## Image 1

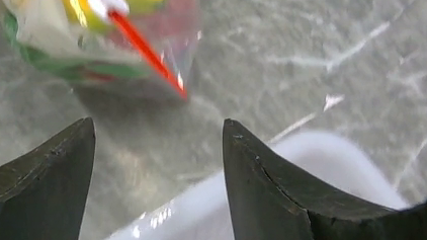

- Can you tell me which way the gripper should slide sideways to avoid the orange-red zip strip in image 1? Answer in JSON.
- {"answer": "right"}
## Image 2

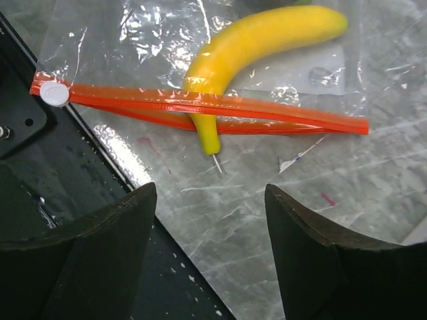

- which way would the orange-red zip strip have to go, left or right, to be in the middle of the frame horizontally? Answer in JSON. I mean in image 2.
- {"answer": "left"}
